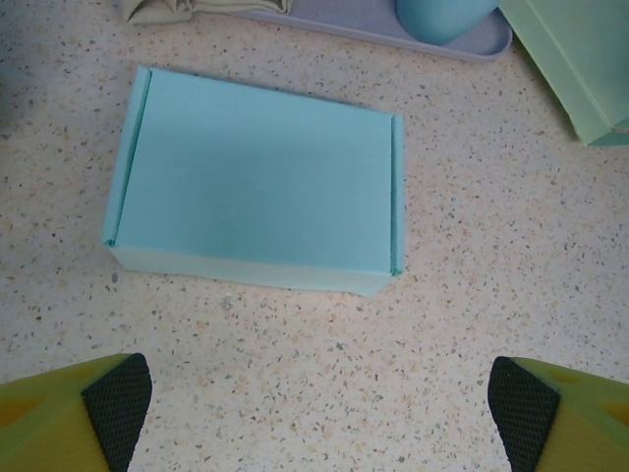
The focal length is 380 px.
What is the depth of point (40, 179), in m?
0.218
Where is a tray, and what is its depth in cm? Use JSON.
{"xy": [368, 20], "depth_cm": 29.8}
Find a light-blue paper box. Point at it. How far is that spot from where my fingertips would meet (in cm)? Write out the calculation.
Where the fingertips would meet: pixel (319, 376), depth ≈ 9.3 cm
Light-blue paper box: pixel (243, 184), depth ≈ 20.0 cm
Ahead = object depth − fingertip depth = 20.0 − 9.3 = 10.7 cm
Right of the fingertips ≈ -3.9 cm
Down from the fingertips ≈ -6.1 cm
Straight-line distance = √(ahead² + right² + down²) = √(10.7² + (-3.9)² + (-6.1)²) = 12.9 cm
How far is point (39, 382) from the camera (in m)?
0.074
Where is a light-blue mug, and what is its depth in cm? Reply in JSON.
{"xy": [435, 22], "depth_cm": 28.2}
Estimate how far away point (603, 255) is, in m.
0.296
